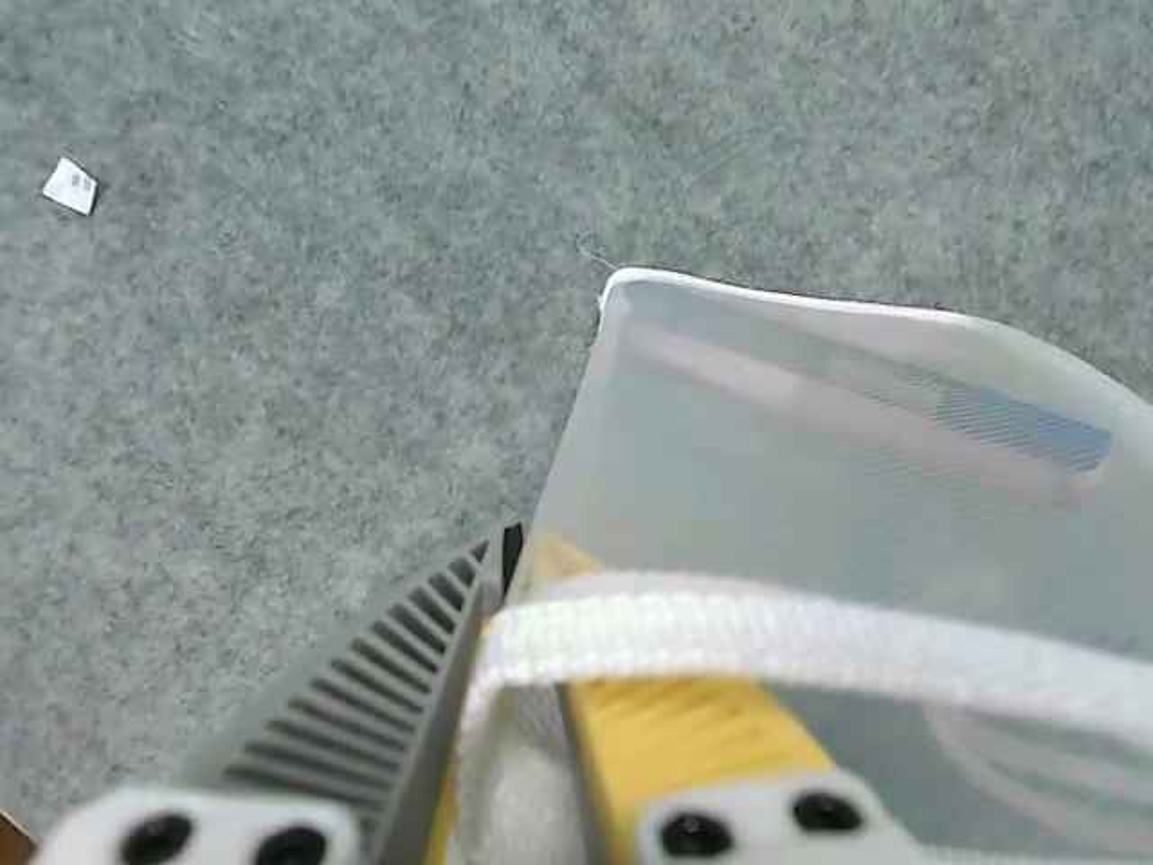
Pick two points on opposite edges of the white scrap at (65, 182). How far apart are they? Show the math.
Real span ≈ 1.5 cm
Edges: (50, 173), (95, 200)
Apparent span = √((95 − 50)² + (200 − 173)²) = 52 px
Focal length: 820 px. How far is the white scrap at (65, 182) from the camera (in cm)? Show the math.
Distance = focal length × real span / apparent span = 820 × 1.5 / 52 = 23.7 cm
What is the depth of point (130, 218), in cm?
24.7
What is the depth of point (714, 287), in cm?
24.1
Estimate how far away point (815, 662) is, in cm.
6.8
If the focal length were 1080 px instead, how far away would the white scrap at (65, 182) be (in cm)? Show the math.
Distance = focal length × real span / apparent span = 1080 × 1.5 / 52 = 31.2 cm
